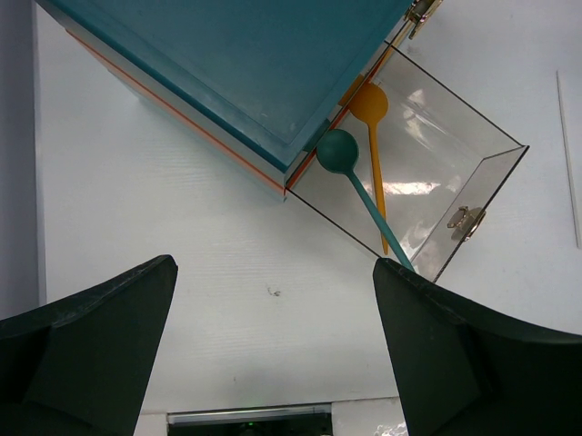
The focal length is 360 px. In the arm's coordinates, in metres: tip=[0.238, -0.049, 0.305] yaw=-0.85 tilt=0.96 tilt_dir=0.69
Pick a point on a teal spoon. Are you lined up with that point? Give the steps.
Teal spoon: pixel (338, 151)
Spot straight below the gripper: (273, 255)
Offset right in the picture: about 0.061 m
Offset up in the picture: about 0.102 m
Picture right, in the arm's axes = (cos(yaw), sin(yaw)) = (cos(-0.85), sin(-0.85)) = (0.660, -0.751)
Picture up, in the arm's axes = (-sin(yaw), cos(yaw)) = (0.751, 0.660)
Move = offset right * picture right + offset up * picture up = 0.061 * (0.660, -0.751) + 0.102 * (0.751, 0.660) = (0.117, 0.022) m
New position = tip + move = (0.238, -0.049) + (0.117, 0.022) = (0.355, -0.027) m
Distance to move = sqrt(0.117^2 + 0.022^2) = 0.119 m
Lined up (within 0.02 m)? 0.119 >= 0.02, so no
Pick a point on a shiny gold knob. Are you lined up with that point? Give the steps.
Shiny gold knob: pixel (464, 218)
Spot straight below the gripper: (273, 255)
Offset right in the picture: about 0.179 m
Offset up in the picture: about 0.037 m
Picture right, in the arm's axes = (cos(yaw), sin(yaw)) = (cos(-0.85), sin(-0.85)) = (0.660, -0.751)
Picture up, in the arm's axes = (-sin(yaw), cos(yaw)) = (0.751, 0.660)
Move = offset right * picture right + offset up * picture up = 0.179 * (0.660, -0.751) + 0.037 * (0.751, 0.660) = (0.146, -0.110) m
New position = tip + move = (0.238, -0.049) + (0.146, -0.110) = (0.384, -0.159) m
Distance to move = sqrt(0.146^2 + (-0.110)^2) = 0.183 m
Lined up (within 0.02 m)? 0.183 >= 0.02, so no
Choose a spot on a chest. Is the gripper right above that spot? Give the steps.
Chest: pixel (245, 64)
Spot straight below the gripper: (273, 255)
Offset right in the picture: about -0.018 m
Offset up in the picture: about 0.117 m
Picture right, in the arm's axes = (cos(yaw), sin(yaw)) = (cos(-0.85), sin(-0.85)) = (0.660, -0.751)
Picture up, in the arm's axes = (-sin(yaw), cos(yaw)) = (0.751, 0.660)
Move = offset right * picture right + offset up * picture up = -0.018 * (0.660, -0.751) + 0.117 * (0.751, 0.660) = (0.076, 0.091) m
New position = tip + move = (0.238, -0.049) + (0.076, 0.091) = (0.314, 0.042) m
Distance to move = sqrt(0.076^2 + 0.091^2) = 0.119 m
Lined up (within 0.02 m)? 0.119 >= 0.02, so no
